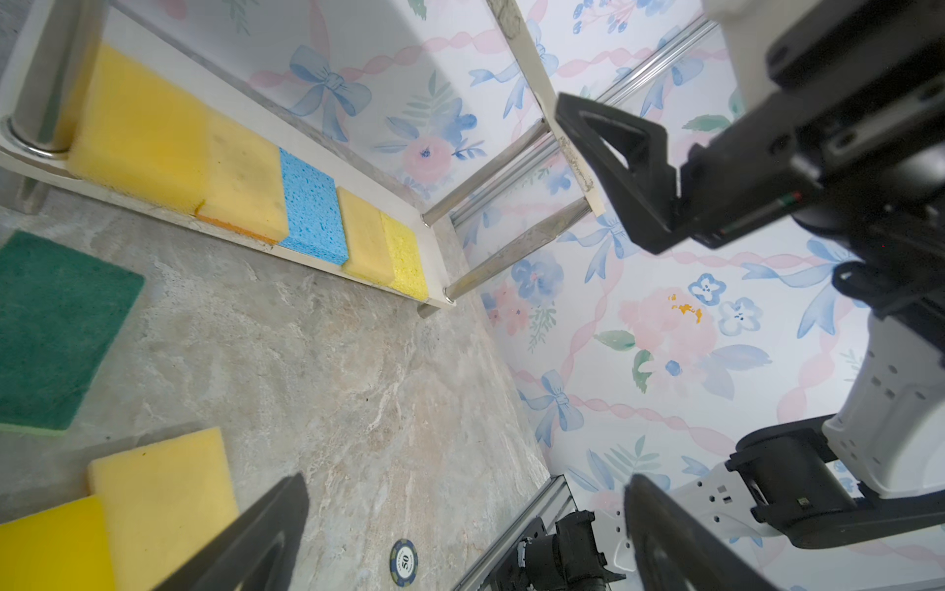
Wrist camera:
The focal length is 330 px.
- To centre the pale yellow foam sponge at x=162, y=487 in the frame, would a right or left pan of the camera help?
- Left
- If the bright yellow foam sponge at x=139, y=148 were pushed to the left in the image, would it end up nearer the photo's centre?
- No
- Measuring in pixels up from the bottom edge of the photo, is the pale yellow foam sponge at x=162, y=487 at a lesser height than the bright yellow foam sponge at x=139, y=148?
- Yes
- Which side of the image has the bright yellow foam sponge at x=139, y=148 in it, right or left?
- Left
